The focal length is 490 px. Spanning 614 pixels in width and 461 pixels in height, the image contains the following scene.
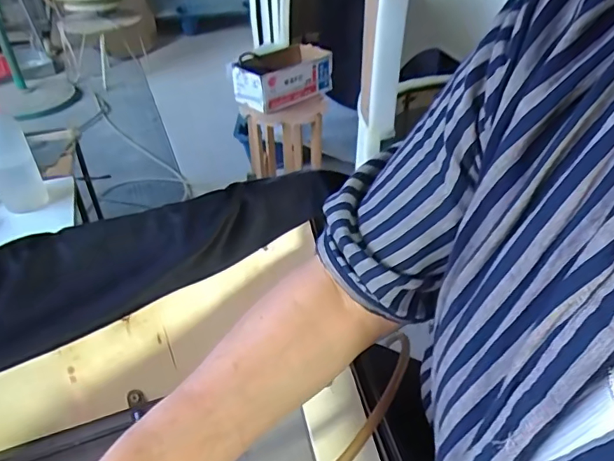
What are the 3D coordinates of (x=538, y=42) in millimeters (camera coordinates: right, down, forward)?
(97, -79, 205)

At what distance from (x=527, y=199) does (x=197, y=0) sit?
216.5 cm

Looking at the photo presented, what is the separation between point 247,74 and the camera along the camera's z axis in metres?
1.19

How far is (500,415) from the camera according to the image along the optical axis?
206mm

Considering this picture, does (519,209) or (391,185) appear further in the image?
(391,185)

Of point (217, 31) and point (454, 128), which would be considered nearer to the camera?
point (454, 128)

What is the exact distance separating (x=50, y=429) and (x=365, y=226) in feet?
0.96

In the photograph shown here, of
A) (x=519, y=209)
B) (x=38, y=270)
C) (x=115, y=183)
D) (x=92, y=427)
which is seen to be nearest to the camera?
(x=519, y=209)

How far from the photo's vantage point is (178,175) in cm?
159.0

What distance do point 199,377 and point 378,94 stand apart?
2.419ft

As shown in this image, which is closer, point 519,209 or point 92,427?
point 519,209

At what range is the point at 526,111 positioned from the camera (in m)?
0.21

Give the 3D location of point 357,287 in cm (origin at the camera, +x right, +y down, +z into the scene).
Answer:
(3.4, 3.9, 33.2)

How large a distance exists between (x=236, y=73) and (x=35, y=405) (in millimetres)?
979

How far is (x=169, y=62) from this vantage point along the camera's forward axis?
2127mm

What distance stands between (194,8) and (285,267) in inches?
78.09

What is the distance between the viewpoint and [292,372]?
0.33 meters

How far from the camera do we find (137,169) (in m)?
1.55

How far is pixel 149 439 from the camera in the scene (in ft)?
0.92

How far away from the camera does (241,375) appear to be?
31.2 cm

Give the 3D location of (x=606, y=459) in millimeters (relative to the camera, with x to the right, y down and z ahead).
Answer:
(96, 73, 156)

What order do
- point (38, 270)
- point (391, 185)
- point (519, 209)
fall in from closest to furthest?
1. point (519, 209)
2. point (391, 185)
3. point (38, 270)

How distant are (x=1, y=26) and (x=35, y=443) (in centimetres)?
161.9
